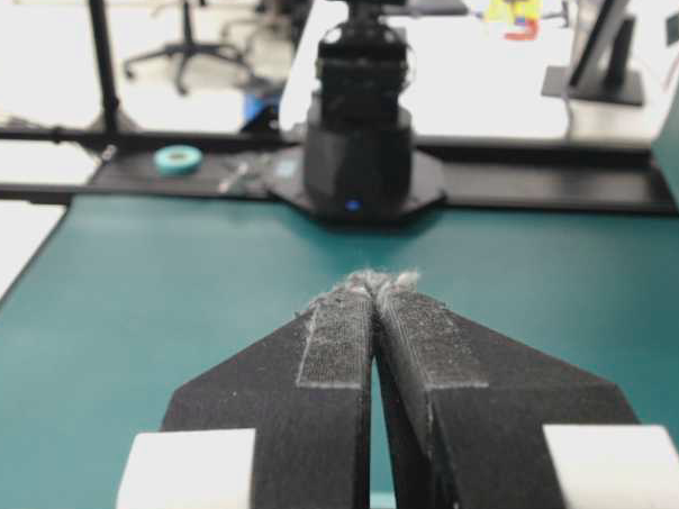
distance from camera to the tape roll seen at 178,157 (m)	0.868
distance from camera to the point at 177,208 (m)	0.784
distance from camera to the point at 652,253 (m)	0.751
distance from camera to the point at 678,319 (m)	0.650
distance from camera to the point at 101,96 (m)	0.940
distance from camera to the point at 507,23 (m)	1.438
